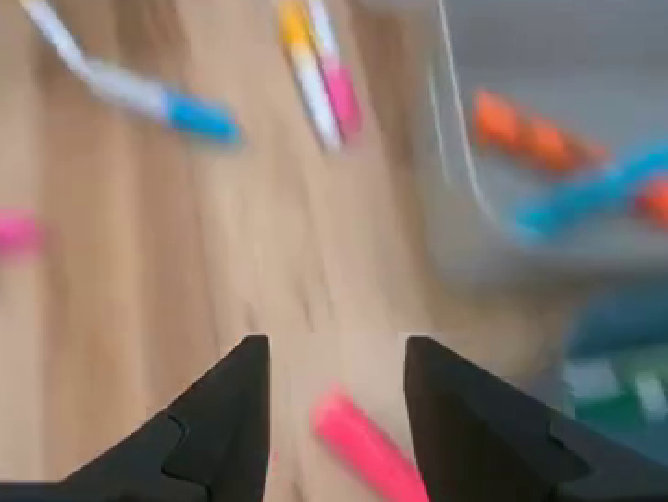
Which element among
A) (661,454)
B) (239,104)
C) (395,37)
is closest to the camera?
(661,454)

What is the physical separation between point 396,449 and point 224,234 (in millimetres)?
123

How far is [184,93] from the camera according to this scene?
12.09 inches

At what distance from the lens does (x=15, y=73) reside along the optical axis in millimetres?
298

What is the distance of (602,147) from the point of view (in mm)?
327

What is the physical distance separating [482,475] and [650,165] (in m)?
0.26

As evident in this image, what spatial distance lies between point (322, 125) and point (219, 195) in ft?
0.22

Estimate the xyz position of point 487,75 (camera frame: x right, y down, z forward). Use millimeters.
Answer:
(80, -93, 326)

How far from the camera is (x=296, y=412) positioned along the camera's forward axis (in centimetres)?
25.7

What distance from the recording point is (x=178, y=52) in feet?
1.04

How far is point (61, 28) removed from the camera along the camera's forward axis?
1.012ft

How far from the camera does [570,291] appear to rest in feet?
0.96

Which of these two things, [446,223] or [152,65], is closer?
[446,223]

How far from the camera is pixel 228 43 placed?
322 millimetres

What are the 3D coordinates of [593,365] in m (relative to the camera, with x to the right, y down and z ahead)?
(0.113, 0.050, 0.273)

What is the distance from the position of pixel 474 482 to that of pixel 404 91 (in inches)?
10.82

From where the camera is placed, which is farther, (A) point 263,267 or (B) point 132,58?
(B) point 132,58

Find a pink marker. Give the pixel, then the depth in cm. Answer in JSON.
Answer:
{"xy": [372, 454], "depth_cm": 24.1}
